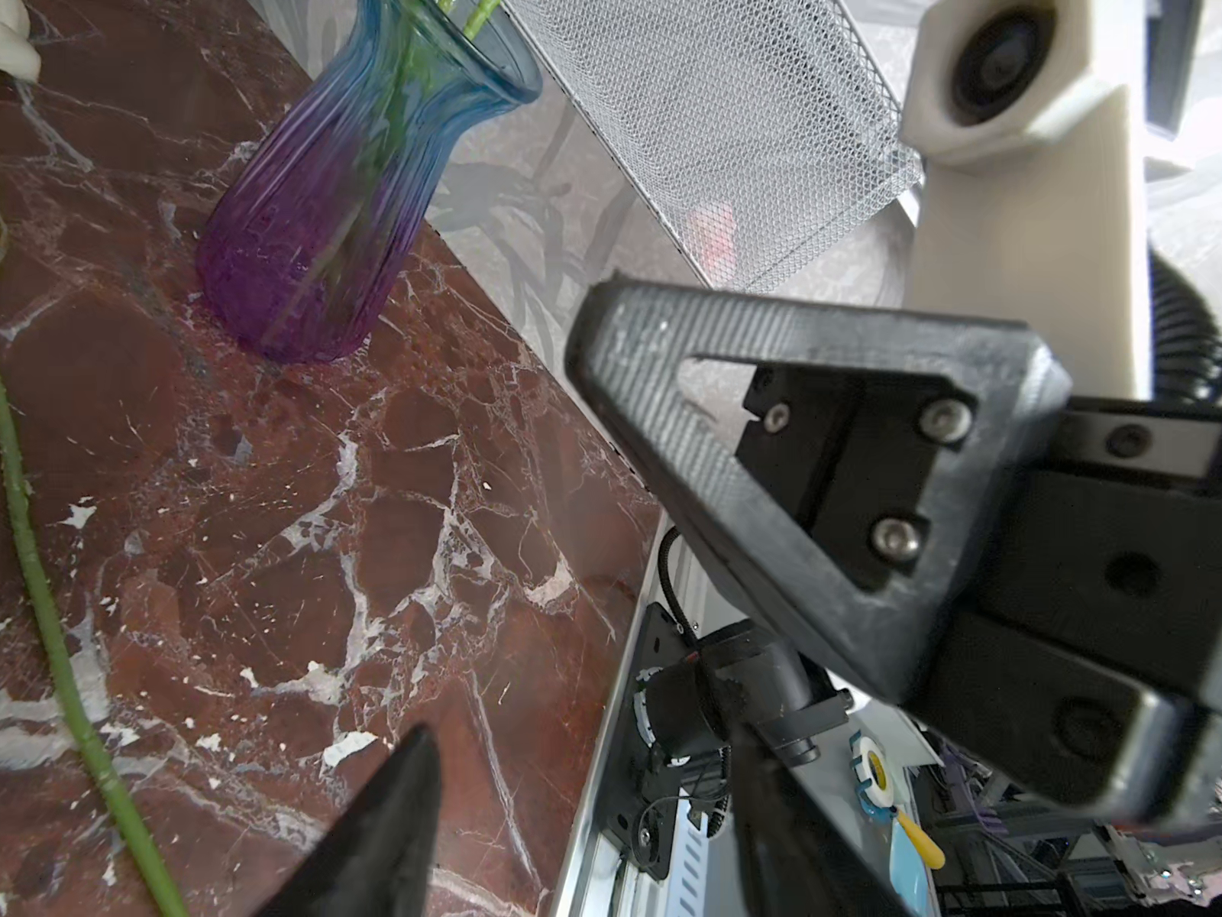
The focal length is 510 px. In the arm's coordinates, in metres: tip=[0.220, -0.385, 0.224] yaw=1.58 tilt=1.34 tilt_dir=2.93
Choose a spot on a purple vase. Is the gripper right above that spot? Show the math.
Purple vase: pixel (318, 218)
Spot straight below the gripper: (205, 897)
Offset right in the picture ≈ -0.097 m, ignoring height (the point only appears right of the landing spot because of the viewpoint)
Offset up in the picture ≈ 0.258 m
Picture right, in the arm's axes = (cos(yaw), sin(yaw)) = (cos(1.58), sin(1.58)) = (-0.009, 1.000)
Picture up, in the arm's axes = (-sin(yaw), cos(yaw)) = (-1.000, -0.009)
Move = offset right × picture right + offset up × picture up = -0.097 × (-0.009, 1.000) + 0.258 × (-1.000, -0.009) = (-0.257, -0.099) m
Goal = tip + move = (0.220, -0.385) + (-0.257, -0.099) = (-0.037, -0.484) m
Distance to move = √((-0.257)² + (-0.099)²) = 0.275 m
Lined up (within 0.02 m)? 0.275 ≥ 0.02, so no
